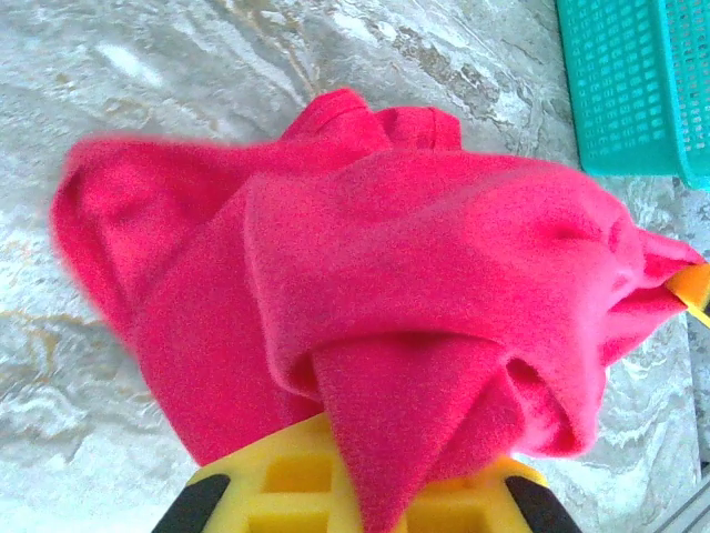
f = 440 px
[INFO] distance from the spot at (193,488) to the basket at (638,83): 46.7 centimetres
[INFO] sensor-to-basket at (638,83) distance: 38.6 centimetres
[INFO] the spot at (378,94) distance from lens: 31.9 centimetres
